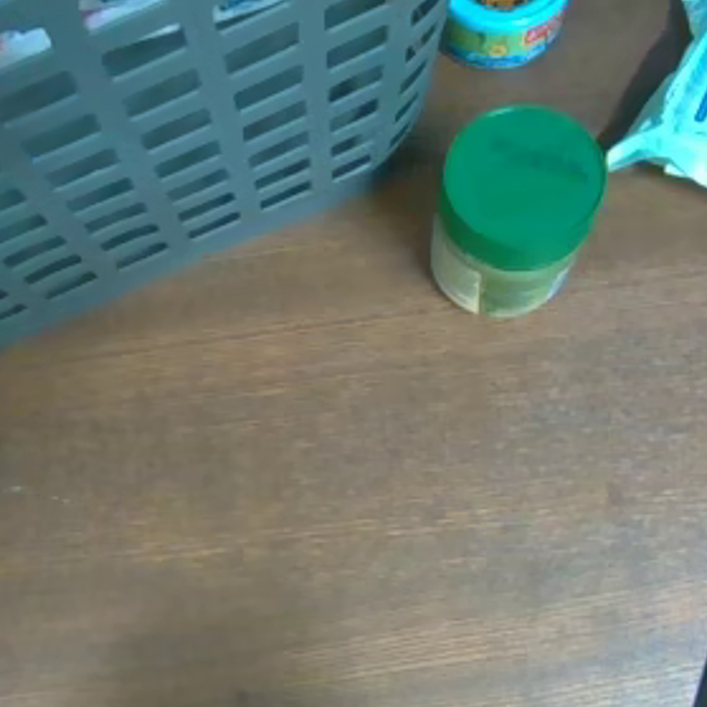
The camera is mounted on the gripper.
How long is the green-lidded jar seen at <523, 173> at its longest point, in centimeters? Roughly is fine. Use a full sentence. The real-world length of the green-lidded jar seen at <523, 173> comes to approximately 10 cm.
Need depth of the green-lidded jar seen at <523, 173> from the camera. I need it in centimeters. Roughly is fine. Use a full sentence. The green-lidded jar seen at <523, 173> sits 34 cm from the camera.
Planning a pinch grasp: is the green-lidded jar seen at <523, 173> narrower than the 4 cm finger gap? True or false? False
